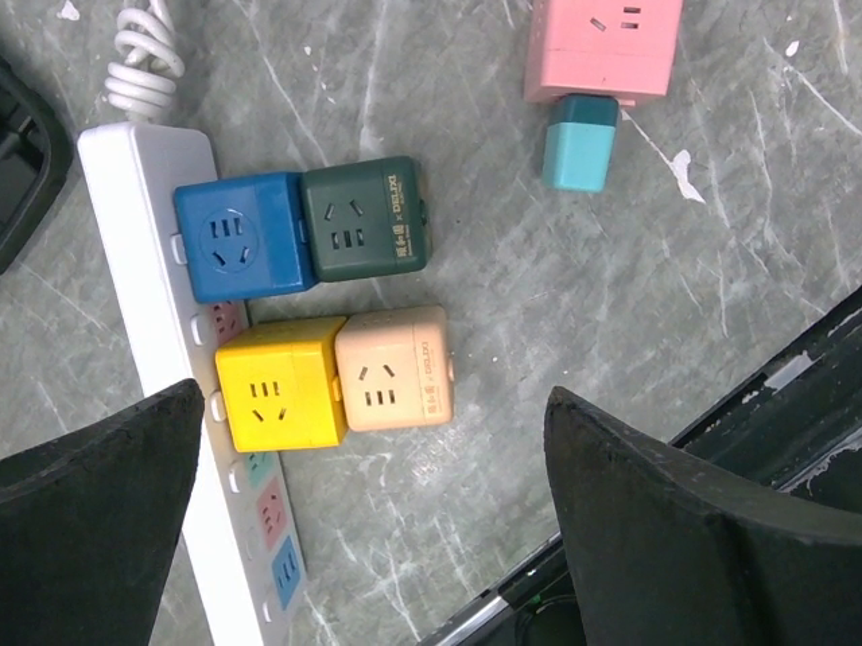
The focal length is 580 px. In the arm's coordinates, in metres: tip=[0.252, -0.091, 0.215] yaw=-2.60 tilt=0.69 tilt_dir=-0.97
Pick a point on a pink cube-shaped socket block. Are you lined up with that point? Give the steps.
Pink cube-shaped socket block: pixel (602, 41)
Going straight down, the gripper lands at: (405, 287)
Error right in the picture ≈ 0.089 m
Error up in the picture ≈ 0.124 m
Picture right, in the arm's axes = (cos(yaw), sin(yaw)) = (cos(-2.60), sin(-2.60)) = (-0.857, -0.516)
Picture up, in the arm's axes = (-sin(yaw), cos(yaw)) = (0.516, -0.857)
Move = error right × picture right + error up × picture up = 0.089 × (-0.857, -0.516) + 0.124 × (0.516, -0.857) = (-0.012, -0.152) m
Goal = tip + move = (0.252, -0.091) + (-0.012, -0.152) = (0.240, -0.243) m
Distance to move = √((-0.012)² + (-0.152)²) = 0.152 m
Lined up (within 0.02 m)? 0.152 ≥ 0.02, so no
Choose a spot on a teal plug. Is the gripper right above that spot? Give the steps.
Teal plug: pixel (582, 117)
Going straight down, the gripper lands at: (405, 287)
Error right in the picture ≈ 0.086 m
Error up in the picture ≈ 0.092 m
Picture right, in the arm's axes = (cos(yaw), sin(yaw)) = (cos(-2.60), sin(-2.60)) = (-0.857, -0.516)
Picture up, in the arm's axes = (-sin(yaw), cos(yaw)) = (0.516, -0.857)
Move = error right × picture right + error up × picture up = 0.086 × (-0.857, -0.516) + 0.092 × (0.516, -0.857) = (-0.026, -0.123) m
Goal = tip + move = (0.252, -0.091) + (-0.026, -0.123) = (0.226, -0.214) m
Distance to move = √((-0.026)² + (-0.123)²) = 0.126 m
Lined up (within 0.02 m)? 0.126 ≥ 0.02, so no
